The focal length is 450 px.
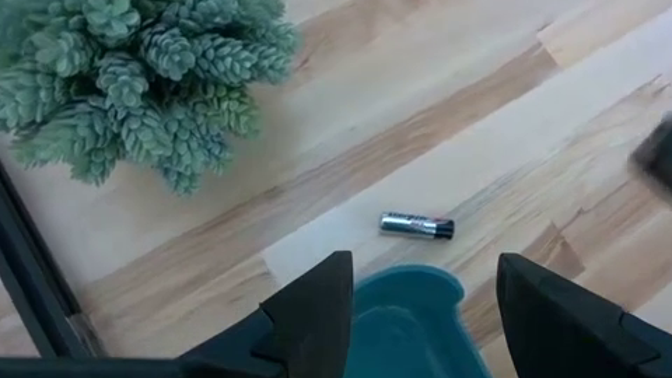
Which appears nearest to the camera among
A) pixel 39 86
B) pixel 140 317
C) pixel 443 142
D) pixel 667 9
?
pixel 39 86

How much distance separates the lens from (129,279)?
0.295 metres

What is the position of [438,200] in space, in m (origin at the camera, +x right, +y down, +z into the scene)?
(0.073, 0.008, 0.315)

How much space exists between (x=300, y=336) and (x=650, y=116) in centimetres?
38.3

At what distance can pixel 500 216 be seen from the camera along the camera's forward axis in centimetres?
31.3

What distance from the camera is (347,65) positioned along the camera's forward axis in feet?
1.112

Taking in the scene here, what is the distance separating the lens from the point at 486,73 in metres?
0.342

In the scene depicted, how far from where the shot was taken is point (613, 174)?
12.79 inches

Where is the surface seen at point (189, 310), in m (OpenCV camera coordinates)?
(-0.090, 0.076, 0.291)

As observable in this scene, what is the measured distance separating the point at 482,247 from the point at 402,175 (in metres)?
0.075

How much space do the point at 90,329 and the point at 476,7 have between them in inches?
14.00

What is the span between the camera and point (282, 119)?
32.6 cm

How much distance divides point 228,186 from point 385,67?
0.143m

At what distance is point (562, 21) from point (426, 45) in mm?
120

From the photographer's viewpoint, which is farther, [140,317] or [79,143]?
[140,317]

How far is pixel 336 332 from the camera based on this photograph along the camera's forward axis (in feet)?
0.281

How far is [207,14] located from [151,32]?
0.025m

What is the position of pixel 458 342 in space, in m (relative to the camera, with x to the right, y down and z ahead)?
(0.072, 0.090, 0.258)

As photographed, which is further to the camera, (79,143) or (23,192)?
(23,192)

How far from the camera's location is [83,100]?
8.32 inches

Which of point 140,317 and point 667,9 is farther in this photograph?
point 667,9

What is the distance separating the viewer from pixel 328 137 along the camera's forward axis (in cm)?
32.4

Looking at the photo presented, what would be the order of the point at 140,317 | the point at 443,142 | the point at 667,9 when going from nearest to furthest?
the point at 140,317, the point at 443,142, the point at 667,9
